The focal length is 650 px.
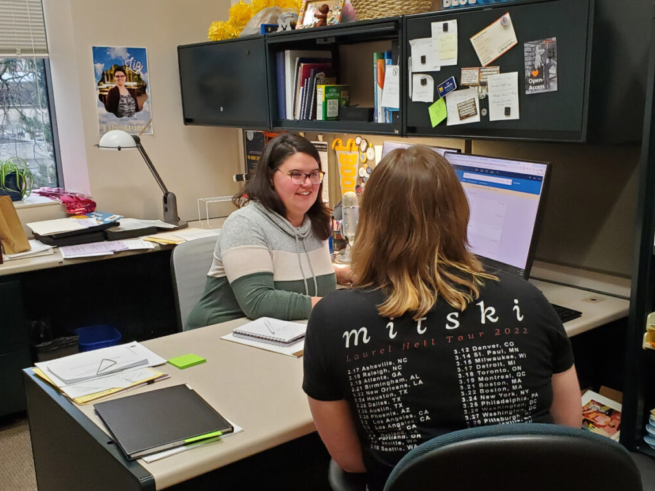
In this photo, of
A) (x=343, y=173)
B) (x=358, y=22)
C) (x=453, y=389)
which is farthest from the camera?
(x=343, y=173)

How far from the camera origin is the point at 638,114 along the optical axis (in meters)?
1.88

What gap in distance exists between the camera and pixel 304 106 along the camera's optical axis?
110 inches

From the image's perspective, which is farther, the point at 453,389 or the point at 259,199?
the point at 259,199

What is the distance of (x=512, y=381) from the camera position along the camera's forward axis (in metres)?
1.17

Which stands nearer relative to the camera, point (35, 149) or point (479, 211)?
point (479, 211)

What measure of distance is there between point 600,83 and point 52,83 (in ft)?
9.50

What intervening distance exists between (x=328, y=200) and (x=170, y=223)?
0.94 metres

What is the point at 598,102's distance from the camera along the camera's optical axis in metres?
1.78

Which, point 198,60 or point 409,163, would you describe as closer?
point 409,163

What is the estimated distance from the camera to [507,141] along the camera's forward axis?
219cm

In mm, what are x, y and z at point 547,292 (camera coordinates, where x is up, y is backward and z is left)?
(-159, -2209, -746)

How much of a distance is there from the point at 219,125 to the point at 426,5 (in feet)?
4.67

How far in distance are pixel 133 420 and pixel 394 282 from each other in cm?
65

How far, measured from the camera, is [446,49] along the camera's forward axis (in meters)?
2.09

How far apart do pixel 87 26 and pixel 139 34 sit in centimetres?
28

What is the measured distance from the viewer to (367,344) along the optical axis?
3.81 feet

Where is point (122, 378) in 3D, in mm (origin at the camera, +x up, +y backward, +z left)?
(-332, -1623, 512)

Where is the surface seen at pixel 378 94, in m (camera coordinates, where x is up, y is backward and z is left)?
(0.57, -2.46, -0.19)

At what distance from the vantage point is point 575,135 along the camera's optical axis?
5.98 ft

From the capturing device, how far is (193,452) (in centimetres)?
129

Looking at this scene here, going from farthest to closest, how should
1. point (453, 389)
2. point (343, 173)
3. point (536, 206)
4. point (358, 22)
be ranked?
point (343, 173), point (358, 22), point (536, 206), point (453, 389)

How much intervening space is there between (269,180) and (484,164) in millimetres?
721
